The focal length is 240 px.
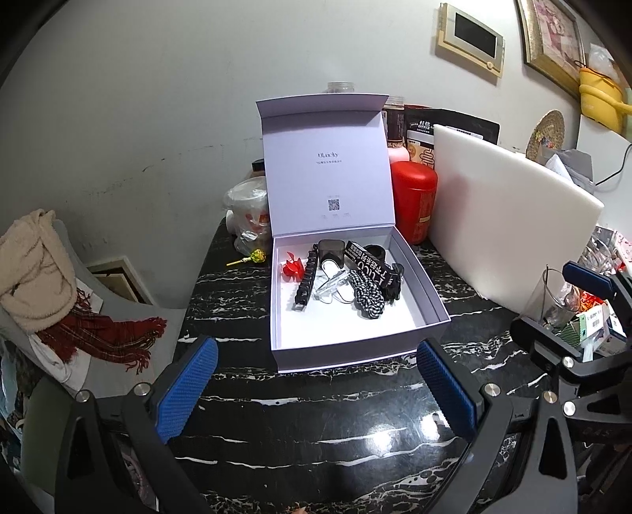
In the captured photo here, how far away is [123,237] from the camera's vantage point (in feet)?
2.10

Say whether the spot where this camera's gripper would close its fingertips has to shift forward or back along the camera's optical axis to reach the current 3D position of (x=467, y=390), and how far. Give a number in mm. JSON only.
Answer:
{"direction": "back", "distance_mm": 65}

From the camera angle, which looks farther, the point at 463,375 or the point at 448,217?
the point at 448,217

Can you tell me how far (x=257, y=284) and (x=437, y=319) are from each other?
0.30 metres

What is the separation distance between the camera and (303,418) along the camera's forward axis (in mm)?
246

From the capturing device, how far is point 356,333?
0.33 metres

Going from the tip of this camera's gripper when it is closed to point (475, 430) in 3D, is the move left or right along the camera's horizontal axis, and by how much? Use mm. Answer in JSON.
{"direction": "right", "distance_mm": 53}

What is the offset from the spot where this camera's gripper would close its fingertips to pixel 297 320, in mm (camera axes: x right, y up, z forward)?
(-25, -44, 224)

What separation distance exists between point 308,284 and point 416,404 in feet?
0.76

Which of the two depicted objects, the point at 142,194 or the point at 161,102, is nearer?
the point at 161,102

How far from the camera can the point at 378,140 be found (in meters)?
0.39

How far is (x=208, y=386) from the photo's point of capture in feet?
0.91

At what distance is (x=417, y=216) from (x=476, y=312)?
20.7 cm

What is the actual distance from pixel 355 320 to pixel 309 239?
0.17 m

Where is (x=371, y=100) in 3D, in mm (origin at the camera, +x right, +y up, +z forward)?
(99, 293, 345)

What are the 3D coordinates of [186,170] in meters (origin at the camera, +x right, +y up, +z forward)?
(-0.342, 0.258, 0.545)

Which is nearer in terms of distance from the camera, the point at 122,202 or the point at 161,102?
the point at 161,102

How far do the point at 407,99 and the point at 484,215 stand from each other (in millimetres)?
372

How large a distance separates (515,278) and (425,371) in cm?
33.6

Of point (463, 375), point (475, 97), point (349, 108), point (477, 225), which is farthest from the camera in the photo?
point (475, 97)

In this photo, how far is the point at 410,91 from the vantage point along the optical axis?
0.45 m

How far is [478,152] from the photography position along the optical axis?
0.28 m

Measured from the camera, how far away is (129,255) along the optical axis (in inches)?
27.27

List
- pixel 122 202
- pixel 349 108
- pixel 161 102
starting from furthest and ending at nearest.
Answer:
1. pixel 122 202
2. pixel 161 102
3. pixel 349 108

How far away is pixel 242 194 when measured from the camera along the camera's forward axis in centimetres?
39.9

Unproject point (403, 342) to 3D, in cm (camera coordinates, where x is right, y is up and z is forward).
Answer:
(11.1, -9.5, 28.1)

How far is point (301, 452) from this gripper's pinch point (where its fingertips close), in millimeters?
191
